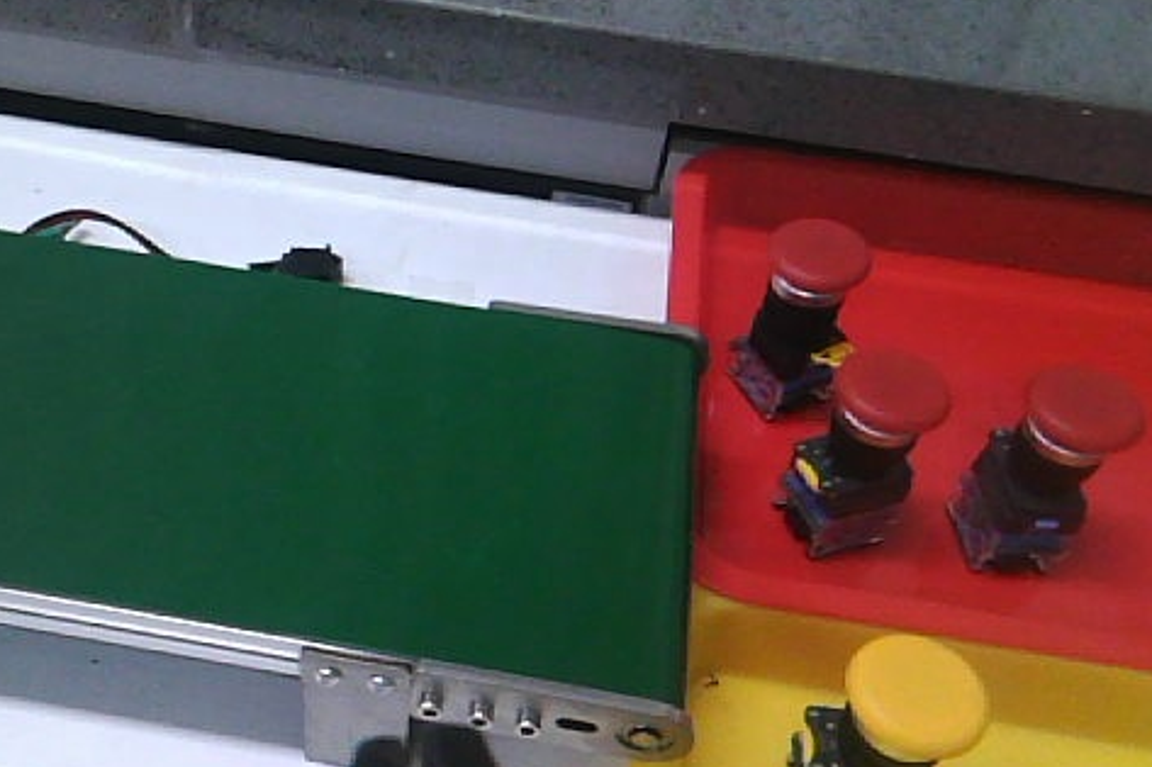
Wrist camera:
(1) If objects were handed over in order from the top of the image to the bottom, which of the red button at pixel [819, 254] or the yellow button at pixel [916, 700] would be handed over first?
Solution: the red button
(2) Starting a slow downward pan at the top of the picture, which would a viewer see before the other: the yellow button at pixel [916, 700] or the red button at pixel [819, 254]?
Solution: the red button
